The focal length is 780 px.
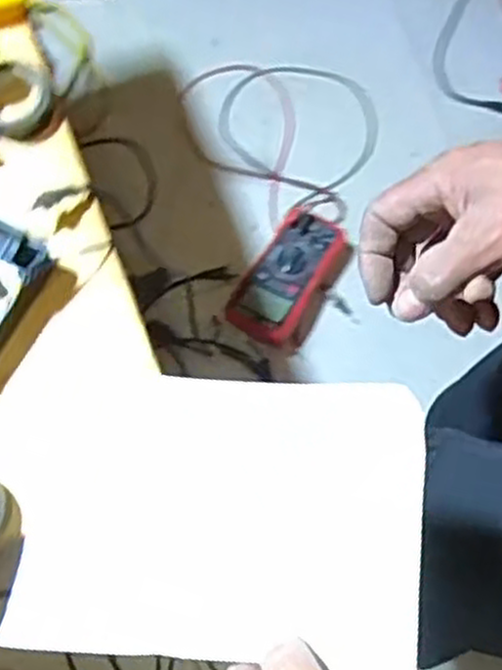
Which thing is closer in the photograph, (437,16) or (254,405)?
(254,405)

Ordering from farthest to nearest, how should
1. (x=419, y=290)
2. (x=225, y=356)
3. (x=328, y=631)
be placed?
(x=225, y=356) > (x=419, y=290) > (x=328, y=631)

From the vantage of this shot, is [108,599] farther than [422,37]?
No

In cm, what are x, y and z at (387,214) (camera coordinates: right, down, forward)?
(7.2, -6.2, 42.3)

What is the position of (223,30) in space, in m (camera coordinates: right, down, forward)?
(-0.044, -0.452, 1.219)

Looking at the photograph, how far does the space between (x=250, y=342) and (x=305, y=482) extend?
682 millimetres

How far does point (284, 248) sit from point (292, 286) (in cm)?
5.6

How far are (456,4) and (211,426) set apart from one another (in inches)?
40.27

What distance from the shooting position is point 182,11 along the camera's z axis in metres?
1.216

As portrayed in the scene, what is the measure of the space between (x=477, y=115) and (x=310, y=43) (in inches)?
10.36

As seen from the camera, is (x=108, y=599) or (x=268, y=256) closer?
(x=108, y=599)

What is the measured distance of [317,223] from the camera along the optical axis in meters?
1.065

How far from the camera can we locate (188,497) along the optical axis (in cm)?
36.7

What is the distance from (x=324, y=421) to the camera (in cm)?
36.3

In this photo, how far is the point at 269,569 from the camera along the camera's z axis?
356 mm

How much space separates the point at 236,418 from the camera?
0.373m

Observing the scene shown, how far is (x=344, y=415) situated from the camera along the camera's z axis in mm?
361

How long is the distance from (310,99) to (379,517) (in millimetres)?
912

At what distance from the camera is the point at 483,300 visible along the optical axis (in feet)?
1.427

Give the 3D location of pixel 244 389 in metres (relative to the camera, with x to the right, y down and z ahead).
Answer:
(-0.003, 0.027, 0.376)

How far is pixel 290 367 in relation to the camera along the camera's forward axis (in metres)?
1.033

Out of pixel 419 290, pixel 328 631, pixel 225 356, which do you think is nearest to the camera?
pixel 328 631

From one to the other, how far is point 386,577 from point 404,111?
3.067ft
